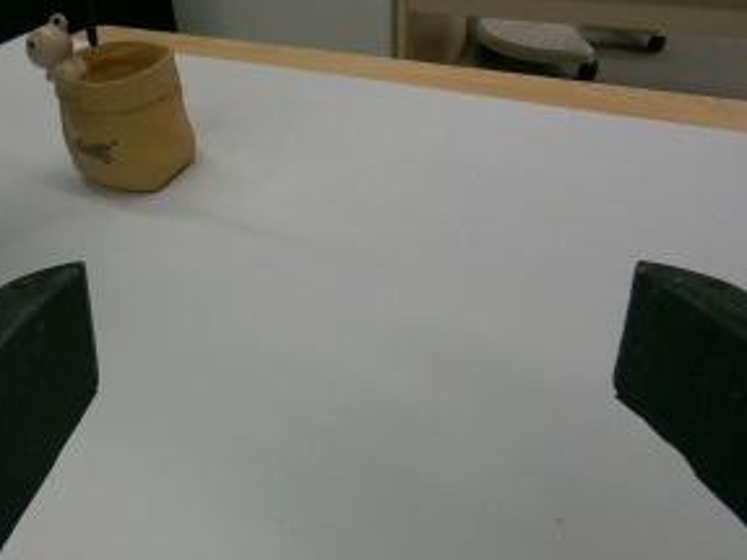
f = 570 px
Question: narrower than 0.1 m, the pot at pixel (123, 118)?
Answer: Yes

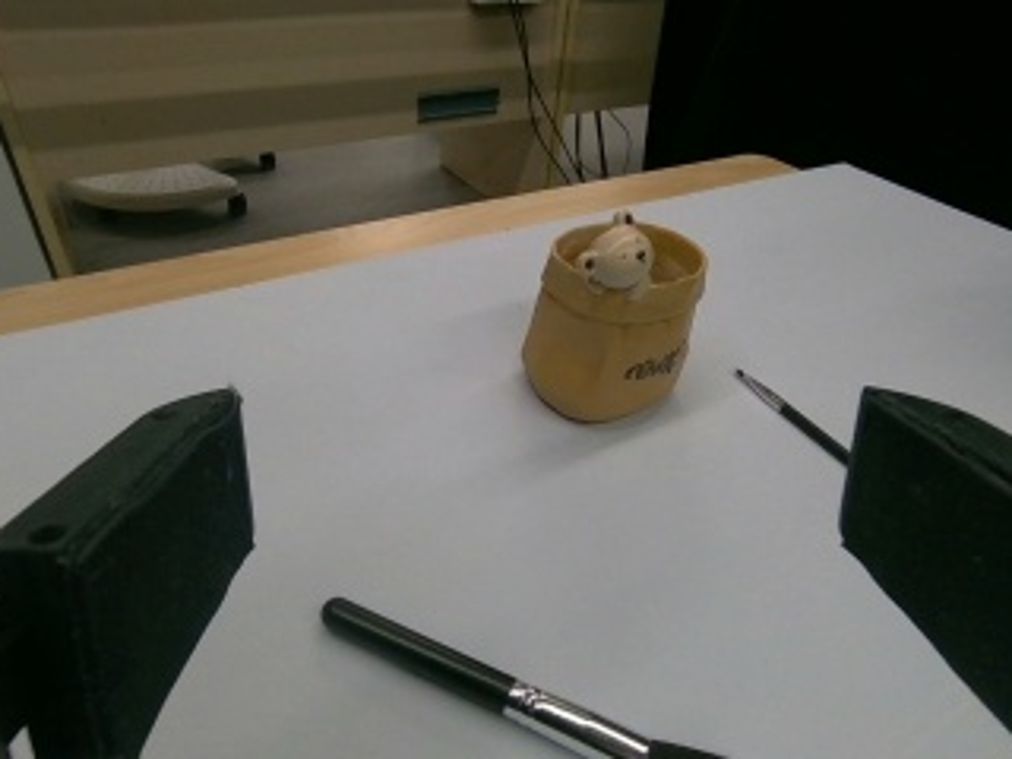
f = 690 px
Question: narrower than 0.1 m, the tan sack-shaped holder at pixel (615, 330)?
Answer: Yes

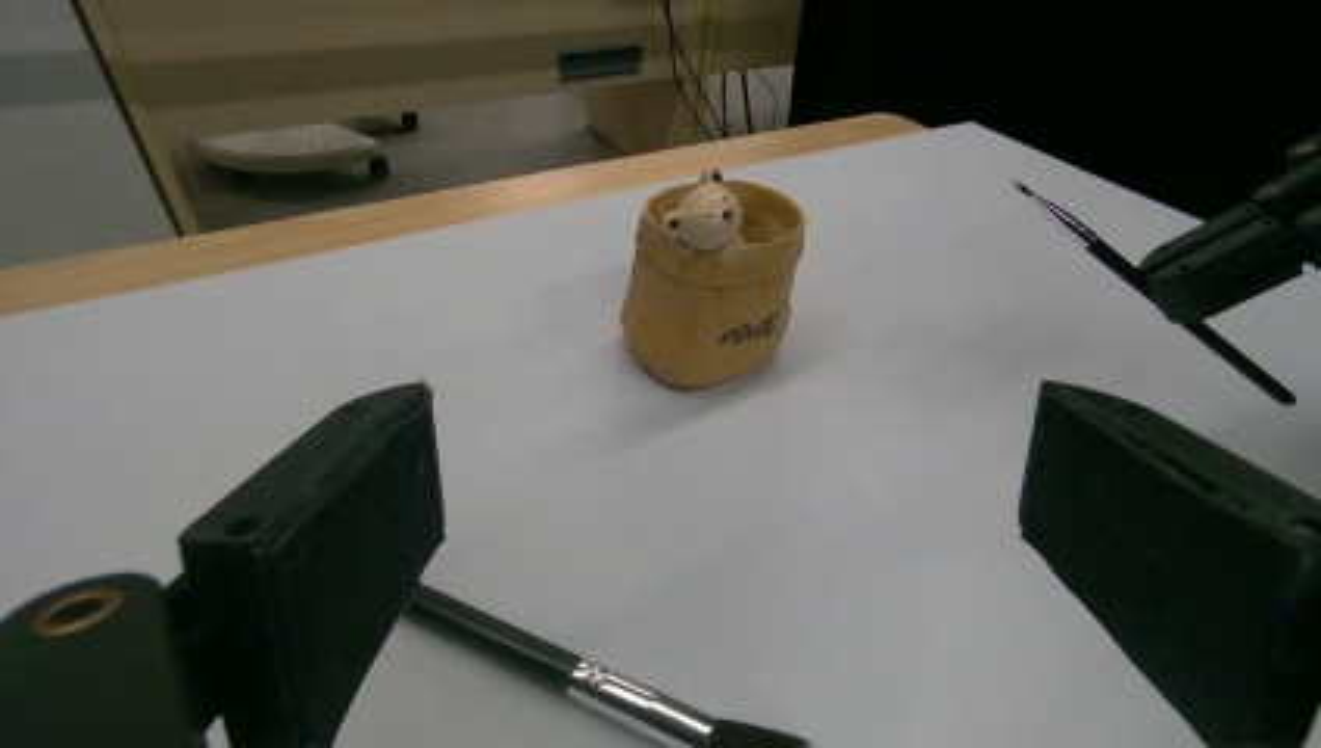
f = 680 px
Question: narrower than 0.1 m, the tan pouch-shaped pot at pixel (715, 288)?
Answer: Yes

